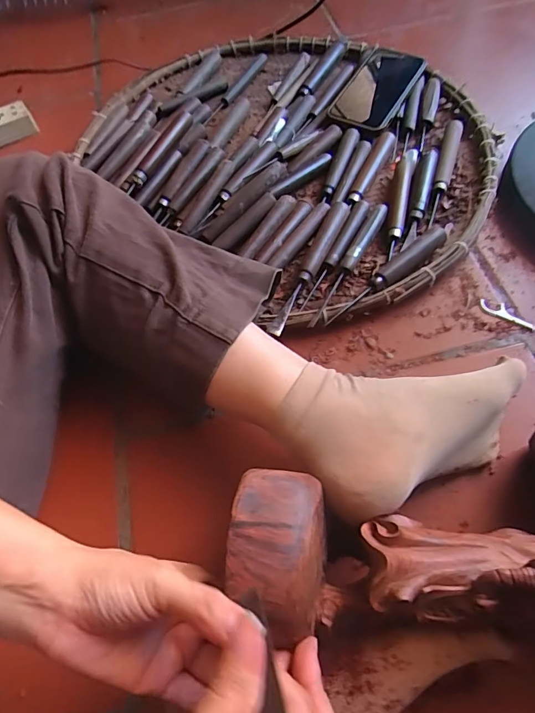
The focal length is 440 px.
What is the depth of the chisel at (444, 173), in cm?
52.7
